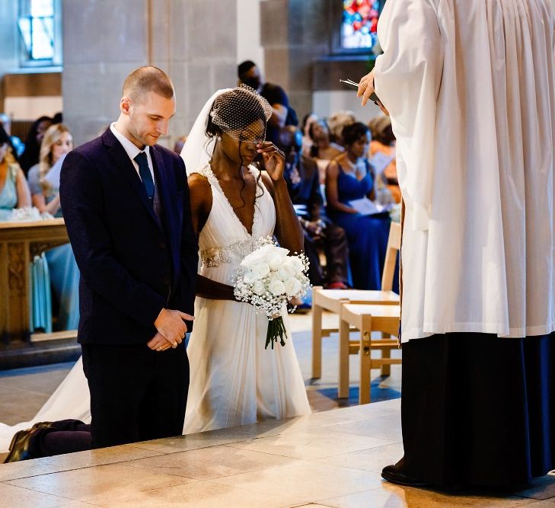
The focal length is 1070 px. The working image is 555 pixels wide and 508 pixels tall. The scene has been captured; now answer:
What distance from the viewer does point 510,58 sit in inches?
140

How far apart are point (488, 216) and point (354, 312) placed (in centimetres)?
297

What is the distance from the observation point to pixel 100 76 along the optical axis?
32.0ft

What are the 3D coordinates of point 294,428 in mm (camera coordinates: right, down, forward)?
(70, 732, 4488)

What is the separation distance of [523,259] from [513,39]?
73 centimetres

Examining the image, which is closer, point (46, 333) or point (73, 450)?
point (73, 450)

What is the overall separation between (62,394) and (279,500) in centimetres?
236

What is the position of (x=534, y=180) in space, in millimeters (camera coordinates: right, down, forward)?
(866, -249, 3596)

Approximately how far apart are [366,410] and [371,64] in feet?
39.4

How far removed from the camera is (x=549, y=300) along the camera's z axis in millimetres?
3645

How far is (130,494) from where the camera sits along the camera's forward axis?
3496 millimetres

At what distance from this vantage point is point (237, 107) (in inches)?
185

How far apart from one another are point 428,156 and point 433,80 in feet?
0.81

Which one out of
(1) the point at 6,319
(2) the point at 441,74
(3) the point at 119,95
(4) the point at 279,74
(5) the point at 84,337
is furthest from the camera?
(4) the point at 279,74

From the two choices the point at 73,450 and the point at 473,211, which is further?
the point at 73,450

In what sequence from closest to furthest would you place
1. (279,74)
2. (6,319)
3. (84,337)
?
(84,337) < (6,319) < (279,74)

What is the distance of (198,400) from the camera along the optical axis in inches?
188

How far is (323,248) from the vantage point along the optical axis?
10.6 meters

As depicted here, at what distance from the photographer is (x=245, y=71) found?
11.8 metres

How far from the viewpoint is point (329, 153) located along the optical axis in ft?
41.9

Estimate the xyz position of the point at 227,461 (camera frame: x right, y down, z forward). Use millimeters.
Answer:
(-186, 765, 3947)

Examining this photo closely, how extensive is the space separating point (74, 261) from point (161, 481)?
4515mm

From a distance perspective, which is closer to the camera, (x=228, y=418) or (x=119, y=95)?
(x=228, y=418)
